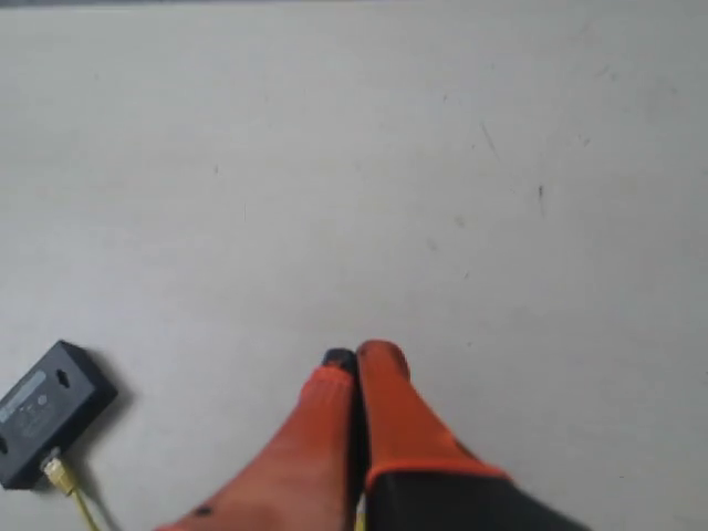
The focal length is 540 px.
When you look at this photo, can you tell me which of the two, point 365,306 or point 259,178, is positioned farther away from the camera that took it? point 259,178
